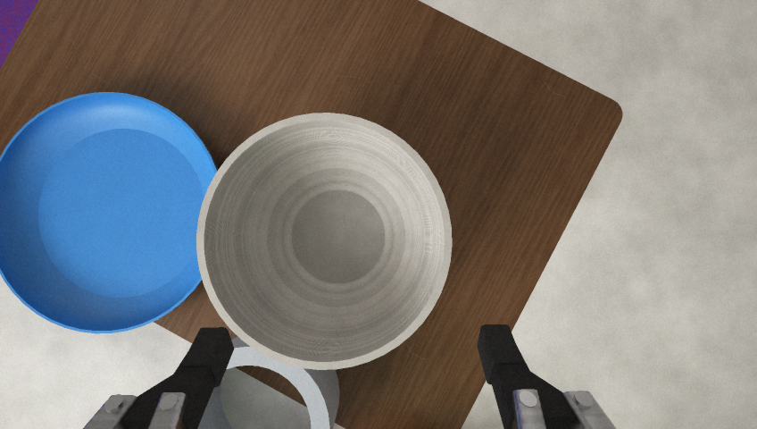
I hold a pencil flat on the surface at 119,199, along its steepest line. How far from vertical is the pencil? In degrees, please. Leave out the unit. 90
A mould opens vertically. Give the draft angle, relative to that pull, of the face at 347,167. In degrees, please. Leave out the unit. 43
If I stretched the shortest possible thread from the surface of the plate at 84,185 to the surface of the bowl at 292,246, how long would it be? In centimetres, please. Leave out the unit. 2
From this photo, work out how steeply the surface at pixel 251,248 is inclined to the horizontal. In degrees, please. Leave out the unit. 57
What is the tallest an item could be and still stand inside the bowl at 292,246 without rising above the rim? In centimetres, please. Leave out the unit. 6
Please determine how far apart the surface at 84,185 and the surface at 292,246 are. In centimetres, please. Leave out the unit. 16
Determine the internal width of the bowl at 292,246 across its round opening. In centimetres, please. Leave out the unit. 13
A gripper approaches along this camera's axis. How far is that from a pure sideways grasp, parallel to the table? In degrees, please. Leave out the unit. 88
